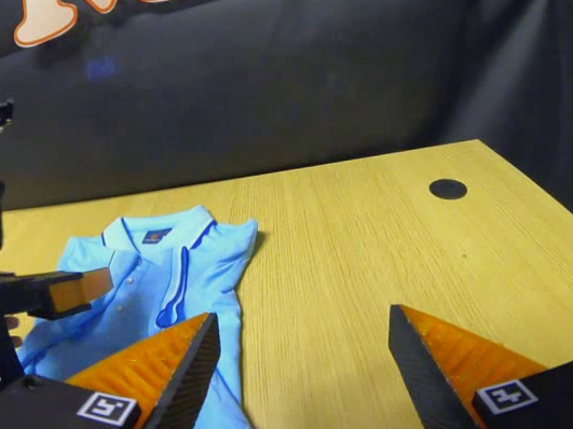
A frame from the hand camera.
Looking through the camera, the spot at (545, 25) is about 0.429 m away.
Taking depth into account, the spot at (419, 219) and the spot at (100, 181) are 0.512 m apart.
Of the spot at (431, 350) and the spot at (116, 50), the one farther from the camera is the spot at (116, 50).
In the real scene, the spot at (545, 25) and the spot at (298, 243) are separated by 0.663 m, point to point.
The distance between the camera and the spot at (298, 243) comes out to 0.409 m.
